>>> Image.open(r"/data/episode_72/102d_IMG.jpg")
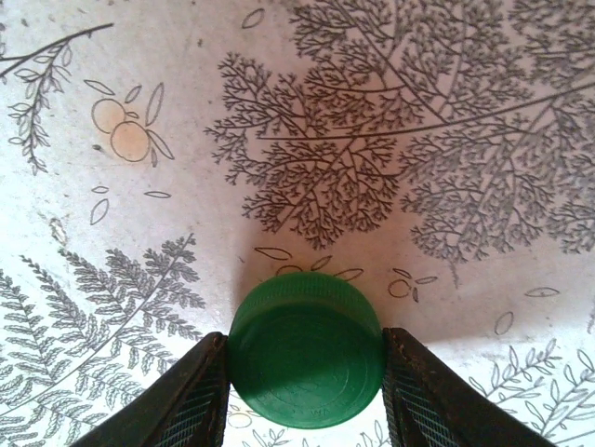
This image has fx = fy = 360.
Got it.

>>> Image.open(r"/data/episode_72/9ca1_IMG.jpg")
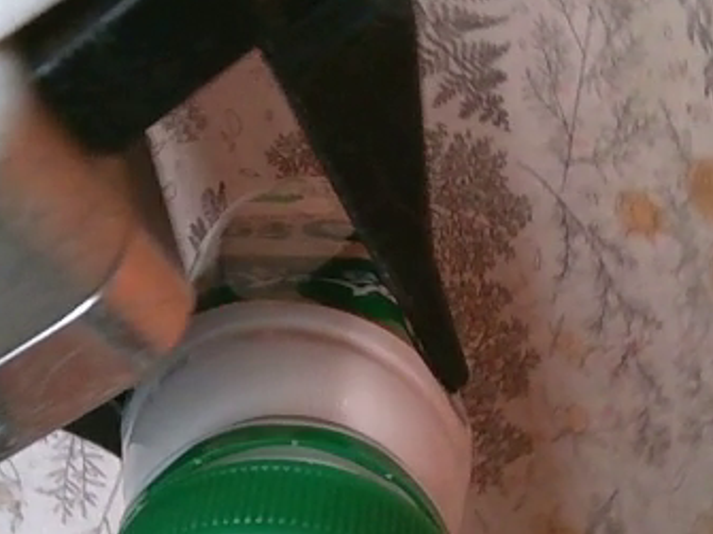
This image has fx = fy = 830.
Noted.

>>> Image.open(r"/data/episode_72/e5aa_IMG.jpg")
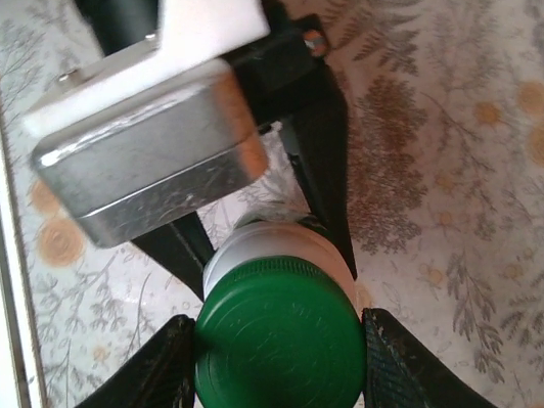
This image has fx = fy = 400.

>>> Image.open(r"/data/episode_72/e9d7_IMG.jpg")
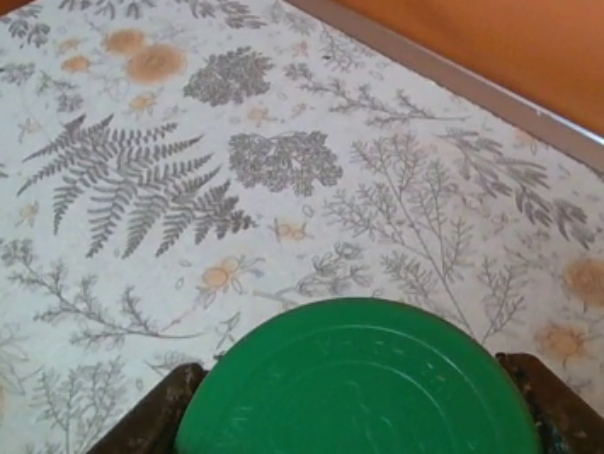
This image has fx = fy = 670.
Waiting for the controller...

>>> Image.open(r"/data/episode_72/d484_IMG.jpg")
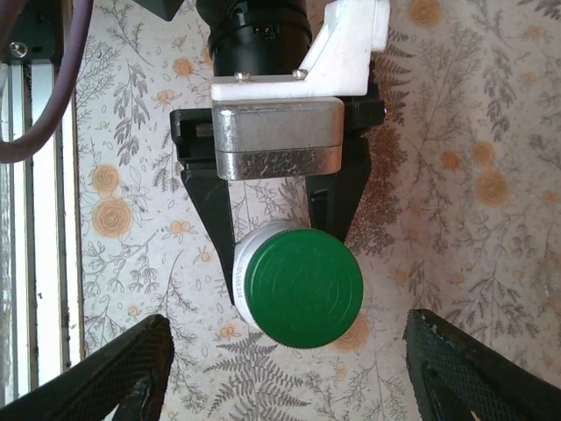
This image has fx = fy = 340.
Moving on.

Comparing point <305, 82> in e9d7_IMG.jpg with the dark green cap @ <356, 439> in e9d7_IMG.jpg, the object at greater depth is point <305, 82> in e9d7_IMG.jpg.
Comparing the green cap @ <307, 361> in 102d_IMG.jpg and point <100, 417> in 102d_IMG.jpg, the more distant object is point <100, 417> in 102d_IMG.jpg.
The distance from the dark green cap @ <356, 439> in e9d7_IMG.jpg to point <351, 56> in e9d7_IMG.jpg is three hundred ninety-five millimetres.
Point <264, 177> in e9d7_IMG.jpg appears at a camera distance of three hundred eighty-two millimetres.
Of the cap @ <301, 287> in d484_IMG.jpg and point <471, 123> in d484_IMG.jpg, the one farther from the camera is point <471, 123> in d484_IMG.jpg.
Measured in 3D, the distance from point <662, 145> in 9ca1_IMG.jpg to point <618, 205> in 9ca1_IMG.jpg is thirty-seven millimetres.
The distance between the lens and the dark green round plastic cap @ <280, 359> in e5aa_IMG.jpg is ninety-one millimetres.
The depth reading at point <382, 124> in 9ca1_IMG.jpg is one hundred twenty millimetres.
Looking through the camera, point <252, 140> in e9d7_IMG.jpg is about four hundred three millimetres away.
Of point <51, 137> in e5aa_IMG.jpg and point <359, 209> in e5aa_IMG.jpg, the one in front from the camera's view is point <51, 137> in e5aa_IMG.jpg.
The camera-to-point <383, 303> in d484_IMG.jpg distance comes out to three hundred fifty-four millimetres.
